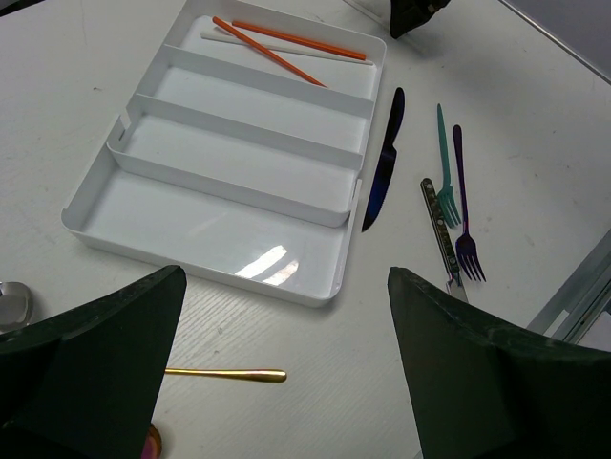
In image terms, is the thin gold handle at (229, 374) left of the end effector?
yes
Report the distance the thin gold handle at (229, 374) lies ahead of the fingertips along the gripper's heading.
About 3.6 cm along the axis.
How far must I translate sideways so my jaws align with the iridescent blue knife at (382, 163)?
From here, 10.4 cm to the right.
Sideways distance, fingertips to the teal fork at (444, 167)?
It comes to 18.2 cm to the right.
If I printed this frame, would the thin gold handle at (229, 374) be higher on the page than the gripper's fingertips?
No.
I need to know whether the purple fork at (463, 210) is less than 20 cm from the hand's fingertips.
no
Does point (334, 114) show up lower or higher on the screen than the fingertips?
In the camera image, point (334, 114) appears higher than the fingertips.
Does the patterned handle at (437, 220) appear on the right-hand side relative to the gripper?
yes
